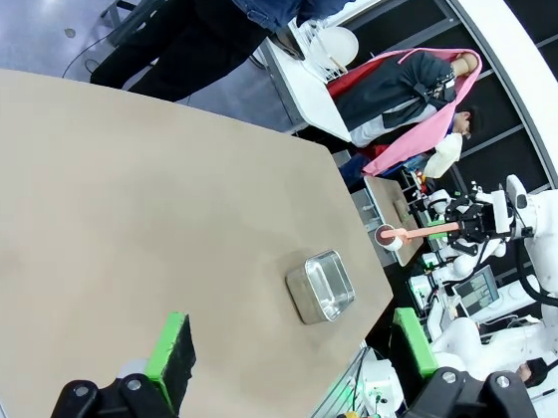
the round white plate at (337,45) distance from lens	173.4cm
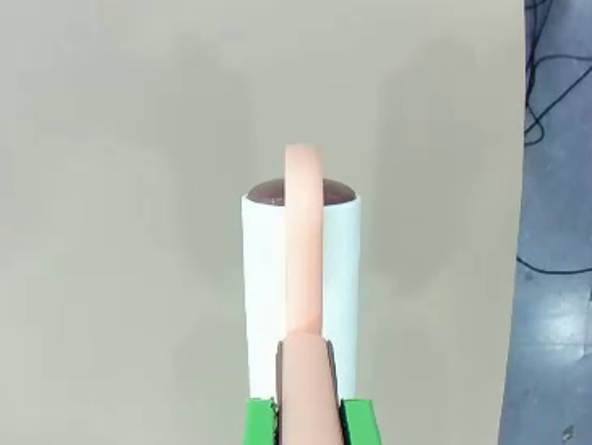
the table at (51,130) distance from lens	39.2cm
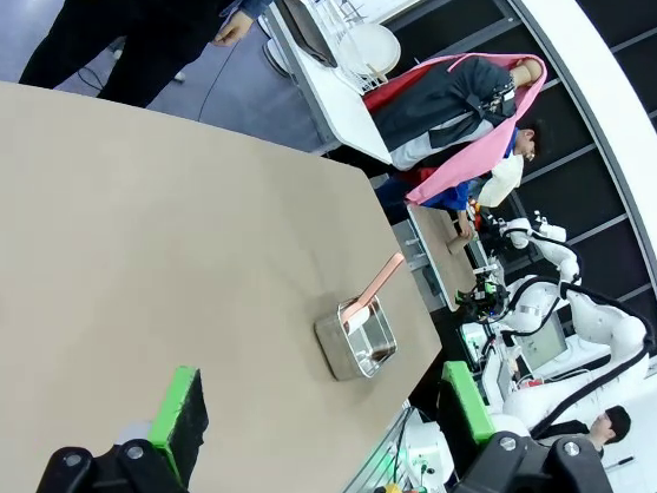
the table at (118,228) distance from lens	42.6cm
